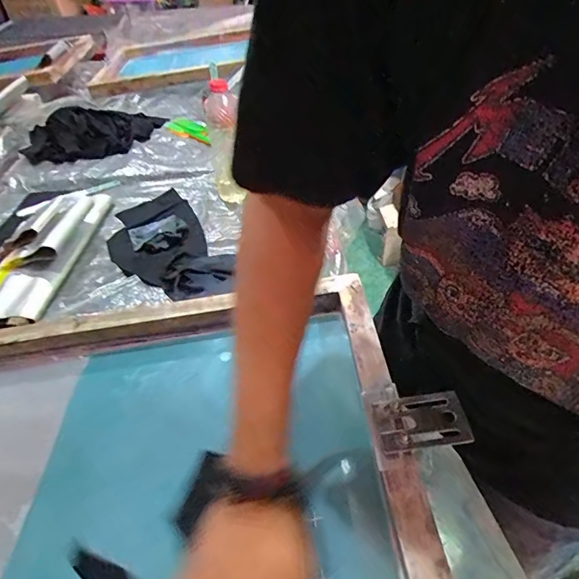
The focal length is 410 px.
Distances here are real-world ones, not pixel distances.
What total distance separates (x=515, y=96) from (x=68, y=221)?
788 millimetres

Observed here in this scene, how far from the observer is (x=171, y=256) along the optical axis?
29.21 inches

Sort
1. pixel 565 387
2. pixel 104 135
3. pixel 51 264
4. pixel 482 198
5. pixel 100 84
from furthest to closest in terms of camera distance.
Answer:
pixel 100 84 → pixel 104 135 → pixel 51 264 → pixel 565 387 → pixel 482 198

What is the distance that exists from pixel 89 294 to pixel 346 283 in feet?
1.409

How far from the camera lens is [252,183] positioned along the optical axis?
12.21 inches

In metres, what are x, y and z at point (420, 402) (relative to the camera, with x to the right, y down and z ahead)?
(0.126, 0.108, 0.395)

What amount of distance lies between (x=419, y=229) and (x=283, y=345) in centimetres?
16.6

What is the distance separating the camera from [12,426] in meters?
0.509

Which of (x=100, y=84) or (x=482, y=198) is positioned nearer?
(x=482, y=198)

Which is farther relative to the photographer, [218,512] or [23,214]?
[23,214]

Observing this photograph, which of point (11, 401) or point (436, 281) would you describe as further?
point (11, 401)

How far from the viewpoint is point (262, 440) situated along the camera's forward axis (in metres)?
0.356

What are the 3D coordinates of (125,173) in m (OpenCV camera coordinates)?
(-0.399, -0.281, 1.003)

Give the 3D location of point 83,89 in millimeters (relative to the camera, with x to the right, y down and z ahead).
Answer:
(-703, -682, 1408)

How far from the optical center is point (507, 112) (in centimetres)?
18.7

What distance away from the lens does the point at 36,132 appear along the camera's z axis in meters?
1.124

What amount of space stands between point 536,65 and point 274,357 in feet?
0.909

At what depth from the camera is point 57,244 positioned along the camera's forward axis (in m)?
0.727

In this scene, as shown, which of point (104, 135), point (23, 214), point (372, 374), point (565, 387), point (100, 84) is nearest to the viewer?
point (565, 387)

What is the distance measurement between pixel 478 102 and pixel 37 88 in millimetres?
1527

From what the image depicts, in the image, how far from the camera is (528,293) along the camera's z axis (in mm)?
239

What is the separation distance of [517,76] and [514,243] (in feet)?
0.286

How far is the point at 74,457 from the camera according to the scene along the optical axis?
0.463m
